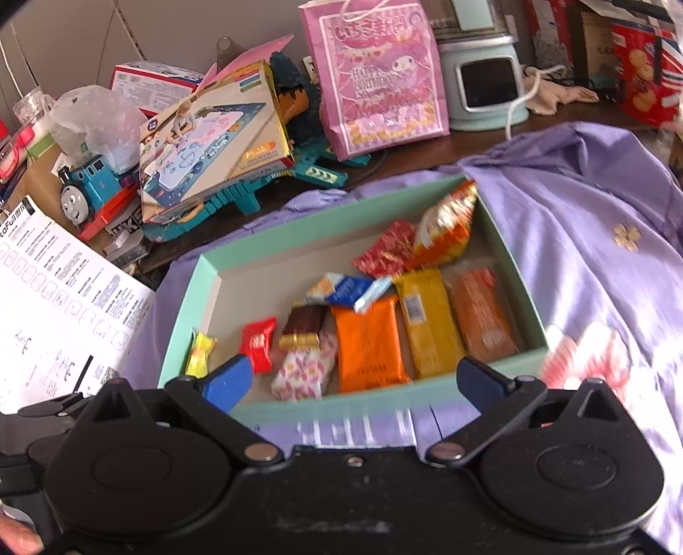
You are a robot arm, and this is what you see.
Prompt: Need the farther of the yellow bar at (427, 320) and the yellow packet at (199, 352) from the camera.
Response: the yellow packet

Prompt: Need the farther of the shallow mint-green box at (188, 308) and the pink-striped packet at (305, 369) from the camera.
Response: the shallow mint-green box

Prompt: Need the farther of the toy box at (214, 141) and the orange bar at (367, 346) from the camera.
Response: the toy box

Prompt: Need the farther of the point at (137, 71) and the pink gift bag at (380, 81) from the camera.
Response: the point at (137, 71)

